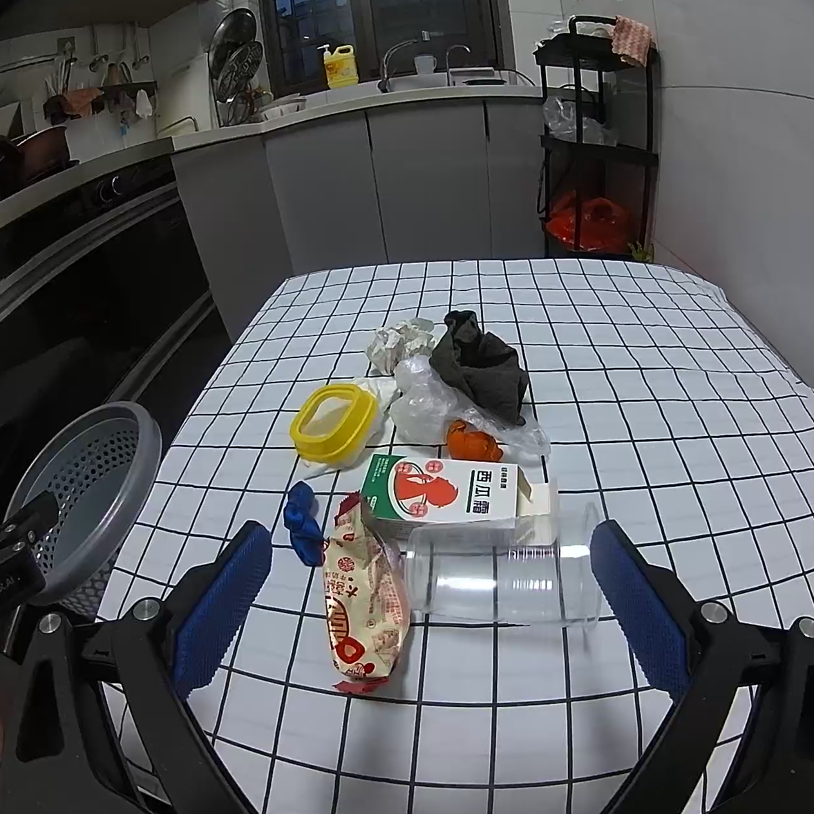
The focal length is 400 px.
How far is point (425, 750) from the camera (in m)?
0.150
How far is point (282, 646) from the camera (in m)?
0.198
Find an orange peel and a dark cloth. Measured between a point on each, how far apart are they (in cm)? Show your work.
Orange peel: at (474, 443), depth ≈ 27.6 cm
Dark cloth: at (484, 372), depth ≈ 29.0 cm
Offset in the image plane ≈ 5.2 cm
Depth offset = 29.0 - 27.6 = 1.4 cm
Distance = √(offset in the image plane² + depth offset²) = √(5.2² + 1.4²) = 5.4 cm
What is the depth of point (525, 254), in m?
1.212
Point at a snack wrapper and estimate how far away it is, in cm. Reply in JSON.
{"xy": [365, 610], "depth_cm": 19.6}
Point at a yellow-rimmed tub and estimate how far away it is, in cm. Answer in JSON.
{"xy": [333, 427], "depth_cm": 30.3}
